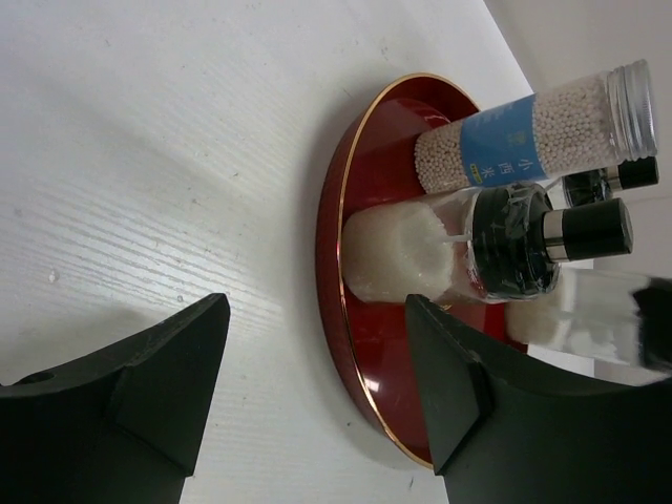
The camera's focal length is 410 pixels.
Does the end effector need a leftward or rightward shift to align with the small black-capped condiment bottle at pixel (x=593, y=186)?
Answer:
Right.
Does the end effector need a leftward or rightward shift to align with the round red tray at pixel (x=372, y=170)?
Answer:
Right.
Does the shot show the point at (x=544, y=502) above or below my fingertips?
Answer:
Below.
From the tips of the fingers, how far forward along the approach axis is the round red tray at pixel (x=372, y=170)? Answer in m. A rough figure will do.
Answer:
0.14 m.
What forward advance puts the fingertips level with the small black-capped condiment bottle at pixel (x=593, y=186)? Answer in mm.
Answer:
164 mm.
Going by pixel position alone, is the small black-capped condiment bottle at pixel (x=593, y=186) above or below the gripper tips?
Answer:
Above.
